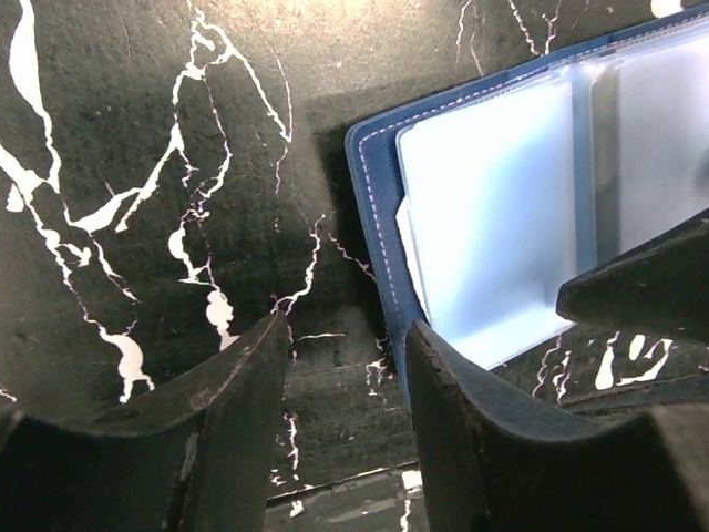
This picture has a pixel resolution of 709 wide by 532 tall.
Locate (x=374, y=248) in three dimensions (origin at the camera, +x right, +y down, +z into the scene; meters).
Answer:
(0.006, -0.005, 0.154)

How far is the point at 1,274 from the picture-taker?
0.14m

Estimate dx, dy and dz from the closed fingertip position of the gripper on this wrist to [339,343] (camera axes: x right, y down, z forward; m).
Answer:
(-0.002, 0.009, 0.028)

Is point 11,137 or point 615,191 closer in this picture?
point 11,137

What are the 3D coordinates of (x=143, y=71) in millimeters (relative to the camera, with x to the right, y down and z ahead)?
(-58, -53, 129)

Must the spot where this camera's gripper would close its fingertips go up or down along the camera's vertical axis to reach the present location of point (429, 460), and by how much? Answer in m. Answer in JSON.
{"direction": "down", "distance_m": 0.027}

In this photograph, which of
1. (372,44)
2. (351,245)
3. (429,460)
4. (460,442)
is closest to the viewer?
(460,442)

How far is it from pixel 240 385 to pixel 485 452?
0.164 feet

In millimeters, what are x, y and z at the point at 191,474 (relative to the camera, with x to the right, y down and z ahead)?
(-23, 30, 67)

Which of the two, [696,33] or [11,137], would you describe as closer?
[11,137]

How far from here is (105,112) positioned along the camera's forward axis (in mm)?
131

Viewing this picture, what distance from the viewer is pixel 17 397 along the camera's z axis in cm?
15.5

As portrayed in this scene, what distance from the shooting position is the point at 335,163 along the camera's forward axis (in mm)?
152

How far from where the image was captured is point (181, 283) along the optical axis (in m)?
0.15

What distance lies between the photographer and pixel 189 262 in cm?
15.2

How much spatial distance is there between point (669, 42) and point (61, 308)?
213 mm

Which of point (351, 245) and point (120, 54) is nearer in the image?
point (120, 54)

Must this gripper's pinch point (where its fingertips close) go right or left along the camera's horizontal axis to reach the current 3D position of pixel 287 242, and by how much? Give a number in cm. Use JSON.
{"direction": "left", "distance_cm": 1.8}

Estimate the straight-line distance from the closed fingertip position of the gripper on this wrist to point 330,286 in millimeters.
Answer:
23

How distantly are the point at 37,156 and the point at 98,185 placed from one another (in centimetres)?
1.7

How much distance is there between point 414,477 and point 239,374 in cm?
15.0

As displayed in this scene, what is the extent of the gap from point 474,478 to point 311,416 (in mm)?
123

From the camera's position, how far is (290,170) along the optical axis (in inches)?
5.88

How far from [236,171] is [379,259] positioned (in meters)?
0.05

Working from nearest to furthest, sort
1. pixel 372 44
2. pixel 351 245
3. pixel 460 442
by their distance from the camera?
pixel 460 442 < pixel 372 44 < pixel 351 245

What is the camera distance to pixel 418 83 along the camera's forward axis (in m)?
0.15

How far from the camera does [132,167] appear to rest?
5.43 inches
